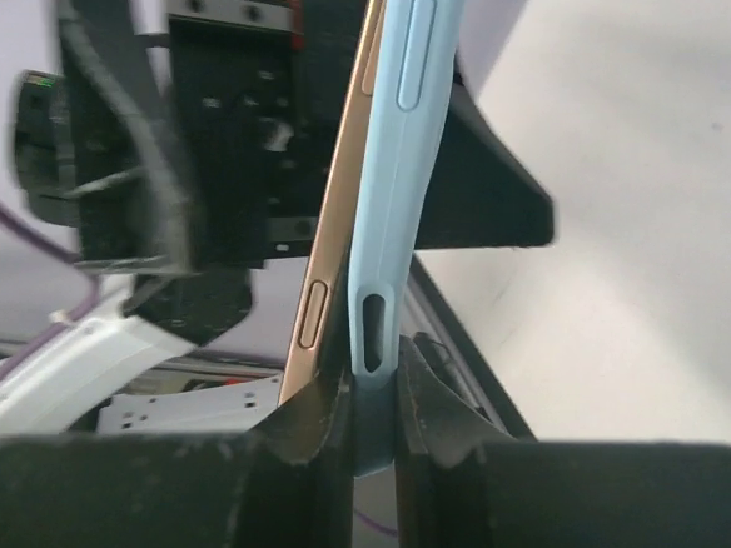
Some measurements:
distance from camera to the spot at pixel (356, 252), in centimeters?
10.1 centimeters
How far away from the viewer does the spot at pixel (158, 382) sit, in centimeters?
66.9 centimeters
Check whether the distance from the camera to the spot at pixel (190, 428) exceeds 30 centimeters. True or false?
true
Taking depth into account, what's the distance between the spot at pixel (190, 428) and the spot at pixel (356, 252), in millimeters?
361 millimeters
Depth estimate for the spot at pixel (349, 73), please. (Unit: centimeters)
18.8 centimeters
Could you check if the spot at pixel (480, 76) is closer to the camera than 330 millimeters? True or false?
false
